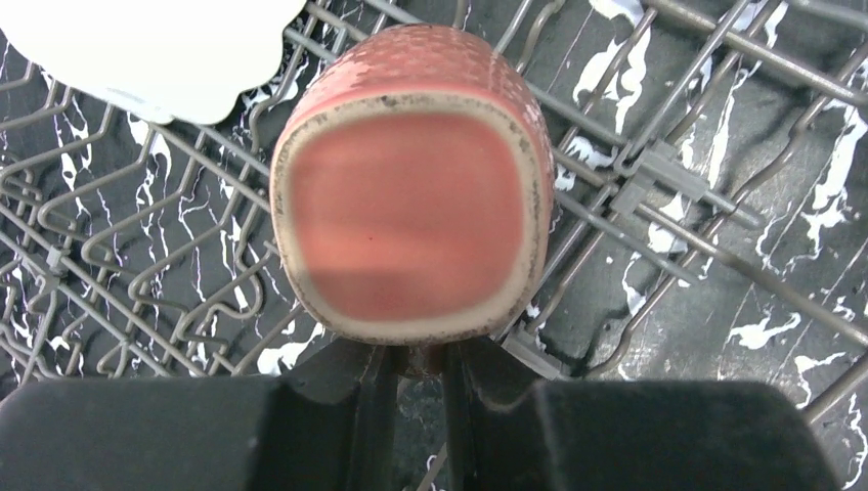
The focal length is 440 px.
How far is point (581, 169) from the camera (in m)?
0.159
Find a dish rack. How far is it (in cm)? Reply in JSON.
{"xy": [696, 184], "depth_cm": 13.9}
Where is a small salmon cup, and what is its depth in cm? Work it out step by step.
Location: (409, 205)
Edge pixels: (270, 181), (553, 188)
Span in pixels = sqrt((553 - 270)^2 + (188 - 181)^2) = 283 px
Actual span: about 5.0 cm
Depth = focal length * actual span / span in pixels = 440 * 5.0 / 283 = 7.8 cm
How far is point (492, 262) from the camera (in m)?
0.078
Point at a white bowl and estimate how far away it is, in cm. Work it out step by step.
Location: (154, 51)
Edge pixels: (32, 62), (280, 62)
Span in pixels = 280 - 32 = 248 px
Actual span: about 9.4 cm
Depth = focal length * actual span / span in pixels = 440 * 9.4 / 248 = 16.7 cm
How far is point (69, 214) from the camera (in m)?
0.250
